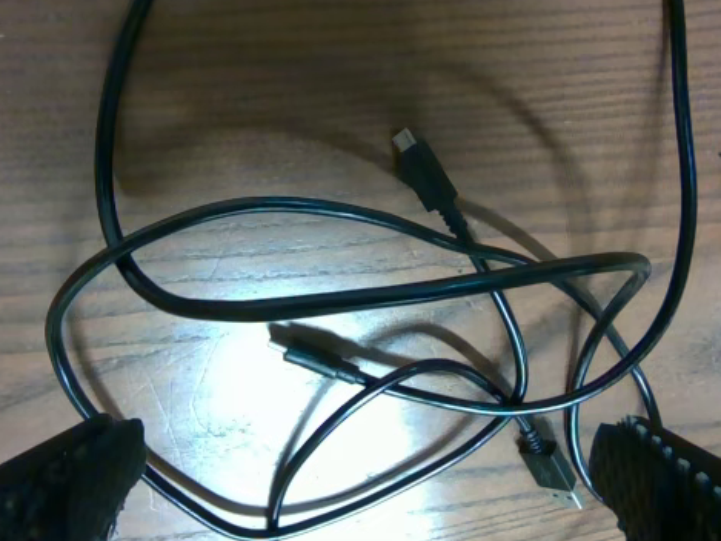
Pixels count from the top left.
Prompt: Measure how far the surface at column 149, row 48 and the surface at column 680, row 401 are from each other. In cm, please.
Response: 23.6

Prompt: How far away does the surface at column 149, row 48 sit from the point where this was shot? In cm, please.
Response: 14.3

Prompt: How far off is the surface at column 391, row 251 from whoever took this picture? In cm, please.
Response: 16.9

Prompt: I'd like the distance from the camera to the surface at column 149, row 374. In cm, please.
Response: 16.6

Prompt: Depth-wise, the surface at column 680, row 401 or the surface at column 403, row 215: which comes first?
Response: surface at column 403, row 215

